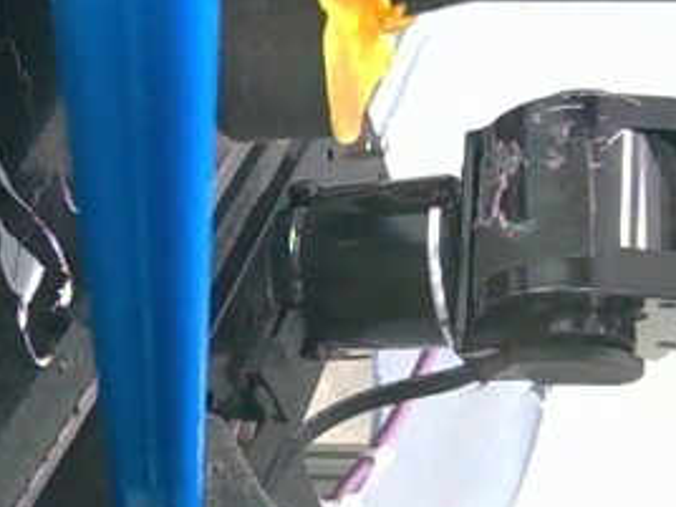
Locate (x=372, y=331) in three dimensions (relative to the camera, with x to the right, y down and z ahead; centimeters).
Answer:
(1.1, 2.8, 39.3)

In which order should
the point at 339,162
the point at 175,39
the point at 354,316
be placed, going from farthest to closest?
the point at 339,162 > the point at 354,316 > the point at 175,39

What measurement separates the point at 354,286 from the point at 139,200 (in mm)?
343

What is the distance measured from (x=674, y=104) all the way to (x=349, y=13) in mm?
266

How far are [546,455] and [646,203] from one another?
0.438m

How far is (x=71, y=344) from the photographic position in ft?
0.963

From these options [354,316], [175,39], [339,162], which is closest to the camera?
[175,39]

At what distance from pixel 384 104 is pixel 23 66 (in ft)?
0.870

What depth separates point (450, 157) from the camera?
2.017 feet

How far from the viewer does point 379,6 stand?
0.119 m

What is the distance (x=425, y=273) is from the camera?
1.246ft

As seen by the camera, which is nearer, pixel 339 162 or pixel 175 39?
pixel 175 39

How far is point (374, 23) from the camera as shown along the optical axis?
119 millimetres

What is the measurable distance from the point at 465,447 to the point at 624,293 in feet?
1.008

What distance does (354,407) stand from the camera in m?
0.424

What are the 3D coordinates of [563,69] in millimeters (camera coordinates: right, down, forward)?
(133, -111, 692)

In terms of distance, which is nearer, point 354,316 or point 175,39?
point 175,39

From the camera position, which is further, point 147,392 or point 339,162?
point 339,162

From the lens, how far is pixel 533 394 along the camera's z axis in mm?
758

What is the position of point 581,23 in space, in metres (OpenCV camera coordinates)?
(0.142, -0.136, 0.685)

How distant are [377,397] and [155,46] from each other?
384mm

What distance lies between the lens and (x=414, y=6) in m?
0.127

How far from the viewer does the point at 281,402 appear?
0.396 metres
